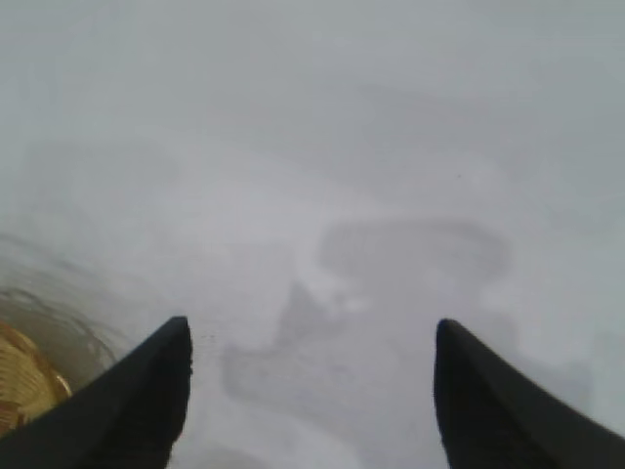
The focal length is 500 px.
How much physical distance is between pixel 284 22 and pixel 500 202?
148 mm

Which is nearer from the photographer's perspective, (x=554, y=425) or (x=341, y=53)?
(x=554, y=425)

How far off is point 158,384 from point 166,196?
0.182 m

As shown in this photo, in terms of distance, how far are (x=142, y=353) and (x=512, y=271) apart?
0.178 m

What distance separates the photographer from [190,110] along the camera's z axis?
0.899 feet

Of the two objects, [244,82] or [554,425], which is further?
[244,82]

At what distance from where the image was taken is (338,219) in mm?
247

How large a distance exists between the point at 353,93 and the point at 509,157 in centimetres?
8.3

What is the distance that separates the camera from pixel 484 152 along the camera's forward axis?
23.9 centimetres

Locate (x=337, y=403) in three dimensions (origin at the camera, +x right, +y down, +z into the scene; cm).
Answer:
(1.0, 8.2, 23.1)

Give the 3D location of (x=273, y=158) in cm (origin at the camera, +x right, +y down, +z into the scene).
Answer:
(-2.2, -3.4, 25.9)

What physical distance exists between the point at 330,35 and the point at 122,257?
161mm

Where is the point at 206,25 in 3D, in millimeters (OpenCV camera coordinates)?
(-61, -111, 283)

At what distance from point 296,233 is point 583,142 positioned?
14.0 centimetres

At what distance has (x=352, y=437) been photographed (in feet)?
0.748

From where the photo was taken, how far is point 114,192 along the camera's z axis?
273mm

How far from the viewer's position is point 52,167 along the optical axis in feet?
0.932

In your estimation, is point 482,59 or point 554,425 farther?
point 482,59

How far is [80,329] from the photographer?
26.3 cm

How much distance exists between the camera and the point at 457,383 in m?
0.105

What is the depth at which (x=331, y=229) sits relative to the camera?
247 millimetres
